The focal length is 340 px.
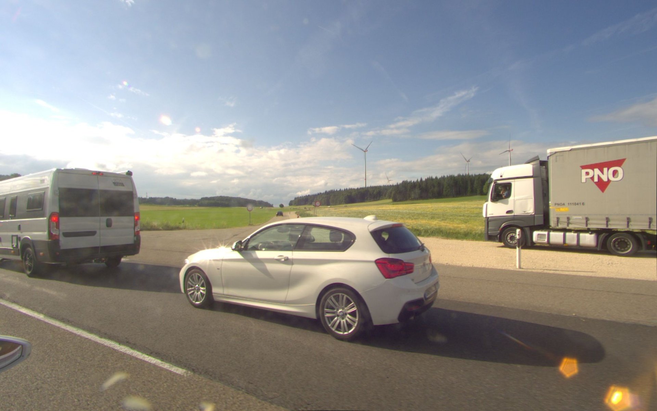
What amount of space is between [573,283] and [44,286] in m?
11.5

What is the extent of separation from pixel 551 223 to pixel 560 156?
268 cm

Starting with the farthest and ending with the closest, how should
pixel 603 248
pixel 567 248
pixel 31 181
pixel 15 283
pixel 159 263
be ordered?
pixel 567 248, pixel 603 248, pixel 159 263, pixel 31 181, pixel 15 283

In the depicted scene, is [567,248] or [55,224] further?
[567,248]

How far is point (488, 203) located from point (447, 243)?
3277 mm

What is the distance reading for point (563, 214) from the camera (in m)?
13.6

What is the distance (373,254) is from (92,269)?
28.5 feet

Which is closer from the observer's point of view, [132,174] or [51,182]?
[51,182]

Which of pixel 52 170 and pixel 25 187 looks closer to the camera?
pixel 52 170

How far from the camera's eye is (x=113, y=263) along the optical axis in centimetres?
964

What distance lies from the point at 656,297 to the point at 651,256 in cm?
885

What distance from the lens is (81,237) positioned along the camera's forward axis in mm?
8088

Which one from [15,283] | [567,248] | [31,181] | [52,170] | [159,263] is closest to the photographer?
[15,283]

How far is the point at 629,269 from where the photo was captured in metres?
9.37

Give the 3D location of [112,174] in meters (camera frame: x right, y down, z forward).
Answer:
(-5.67, -0.94, 8.78)

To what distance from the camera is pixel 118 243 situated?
28.8ft

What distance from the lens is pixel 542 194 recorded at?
1409 cm

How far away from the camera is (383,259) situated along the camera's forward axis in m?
3.90

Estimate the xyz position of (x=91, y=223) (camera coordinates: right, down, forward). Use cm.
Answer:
(-584, 27, 826)

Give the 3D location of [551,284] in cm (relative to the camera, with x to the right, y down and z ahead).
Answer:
(475, 150, 717)

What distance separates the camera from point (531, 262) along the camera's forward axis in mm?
10880

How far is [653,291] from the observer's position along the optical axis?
661cm

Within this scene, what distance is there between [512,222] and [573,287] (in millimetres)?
8649
